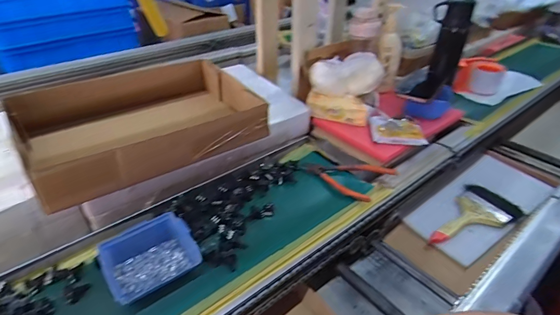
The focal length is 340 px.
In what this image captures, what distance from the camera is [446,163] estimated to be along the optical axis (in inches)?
26.67

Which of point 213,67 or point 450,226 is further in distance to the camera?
point 213,67

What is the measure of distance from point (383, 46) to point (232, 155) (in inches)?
18.93

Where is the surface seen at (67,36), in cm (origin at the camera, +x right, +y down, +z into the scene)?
(-105.6, -60.3, 170.7)

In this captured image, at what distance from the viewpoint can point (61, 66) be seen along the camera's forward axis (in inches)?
47.51

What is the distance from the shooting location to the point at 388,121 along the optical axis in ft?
2.238

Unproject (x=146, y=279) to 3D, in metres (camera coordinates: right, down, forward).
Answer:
(-0.171, 0.156, 0.440)

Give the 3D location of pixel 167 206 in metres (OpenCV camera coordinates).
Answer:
(-0.173, 0.075, 0.526)

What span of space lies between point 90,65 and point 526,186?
4.605 feet

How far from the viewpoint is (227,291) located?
428mm

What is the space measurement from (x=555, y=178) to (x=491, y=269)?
511 mm

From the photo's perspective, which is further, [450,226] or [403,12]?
[403,12]

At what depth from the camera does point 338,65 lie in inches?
27.73

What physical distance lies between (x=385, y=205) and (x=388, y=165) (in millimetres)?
94

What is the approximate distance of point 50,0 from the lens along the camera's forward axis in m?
1.591

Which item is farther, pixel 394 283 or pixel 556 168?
pixel 556 168

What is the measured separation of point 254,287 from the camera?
1.446ft

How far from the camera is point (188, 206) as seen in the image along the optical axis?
529 mm

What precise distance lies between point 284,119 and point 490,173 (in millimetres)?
529

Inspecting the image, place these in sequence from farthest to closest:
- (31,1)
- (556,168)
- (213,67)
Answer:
1. (31,1)
2. (556,168)
3. (213,67)

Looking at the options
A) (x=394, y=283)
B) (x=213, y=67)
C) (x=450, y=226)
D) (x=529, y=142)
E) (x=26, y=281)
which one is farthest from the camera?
(x=529, y=142)

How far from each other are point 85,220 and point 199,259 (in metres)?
0.239

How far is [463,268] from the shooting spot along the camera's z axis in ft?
1.933
